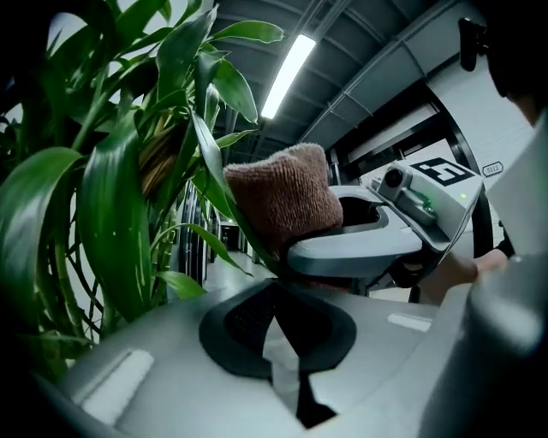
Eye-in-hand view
If you measured from the camera, would the point at (244, 97) or the point at (357, 177) be closer? Answer: The point at (244, 97) is closer.
If you measured from the camera, would the point at (330, 153) or the point at (384, 277) be closer? Answer: The point at (384, 277) is closer.
If you measured from the camera, would the point at (247, 143) or the point at (282, 162) be closer? Answer: The point at (282, 162) is closer.
Tell me the distance from the camera to the point at (380, 168). Answer: The depth is 6.0 feet.
I need the actual distance from the point at (282, 162) to the point at (244, 97), not the on-screen one. Answer: roughly 0.3 feet
